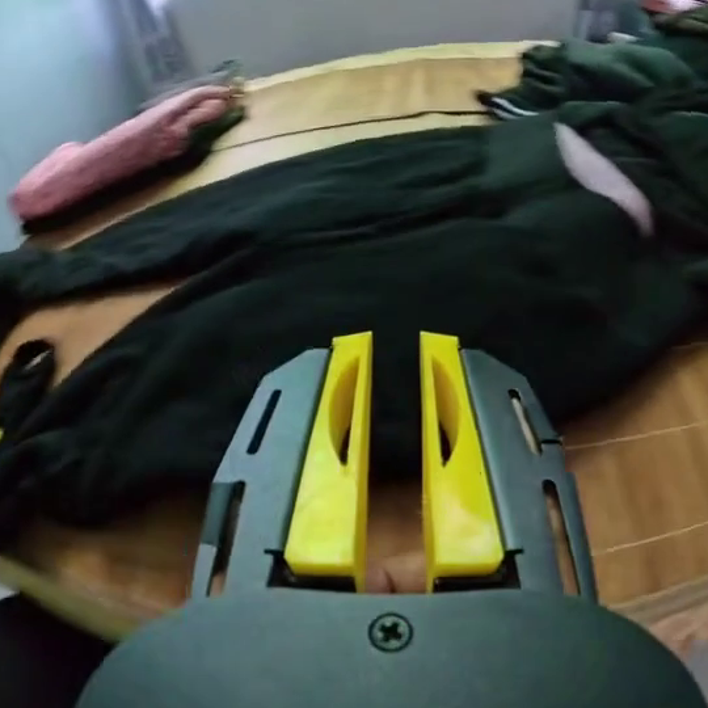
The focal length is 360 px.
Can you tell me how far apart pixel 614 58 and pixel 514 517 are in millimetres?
623

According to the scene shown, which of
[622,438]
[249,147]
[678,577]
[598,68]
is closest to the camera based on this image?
[678,577]

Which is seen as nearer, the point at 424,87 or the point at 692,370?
the point at 692,370

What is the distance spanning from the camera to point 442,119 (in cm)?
54.6

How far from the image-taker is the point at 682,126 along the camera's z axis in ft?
0.710

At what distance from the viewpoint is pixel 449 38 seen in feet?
4.924

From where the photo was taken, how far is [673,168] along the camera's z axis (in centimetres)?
23.3

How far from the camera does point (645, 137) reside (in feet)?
0.846

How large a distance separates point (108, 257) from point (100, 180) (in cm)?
35.7

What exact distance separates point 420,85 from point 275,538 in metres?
0.944

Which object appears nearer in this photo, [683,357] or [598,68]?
[683,357]

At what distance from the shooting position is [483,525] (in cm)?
6.2

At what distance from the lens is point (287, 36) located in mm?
1576

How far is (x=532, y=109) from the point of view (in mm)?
463

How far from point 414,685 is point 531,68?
777mm

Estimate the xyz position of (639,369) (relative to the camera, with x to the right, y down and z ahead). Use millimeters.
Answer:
(193, 10, 200)

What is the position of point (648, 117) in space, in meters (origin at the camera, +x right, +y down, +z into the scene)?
(0.297, -0.251, 0.251)

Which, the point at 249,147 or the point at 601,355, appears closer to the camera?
the point at 601,355

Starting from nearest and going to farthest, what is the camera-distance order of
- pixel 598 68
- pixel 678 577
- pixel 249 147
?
pixel 678 577 → pixel 598 68 → pixel 249 147

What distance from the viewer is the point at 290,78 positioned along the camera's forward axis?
3.597 feet

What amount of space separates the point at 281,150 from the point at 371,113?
197 mm

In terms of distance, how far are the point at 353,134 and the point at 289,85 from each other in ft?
2.253

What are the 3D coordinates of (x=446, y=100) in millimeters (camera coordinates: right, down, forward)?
(171, -510, 614)
